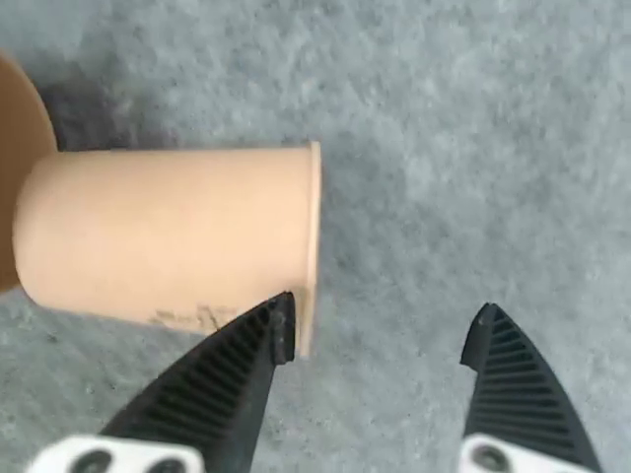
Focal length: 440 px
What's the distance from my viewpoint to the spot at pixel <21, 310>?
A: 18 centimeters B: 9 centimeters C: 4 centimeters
A: 18 centimeters

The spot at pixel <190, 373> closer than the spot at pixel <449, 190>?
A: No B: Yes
B: Yes

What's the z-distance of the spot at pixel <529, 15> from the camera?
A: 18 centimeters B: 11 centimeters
A: 18 centimeters

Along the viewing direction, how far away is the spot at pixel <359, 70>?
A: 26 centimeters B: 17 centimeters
B: 17 centimeters

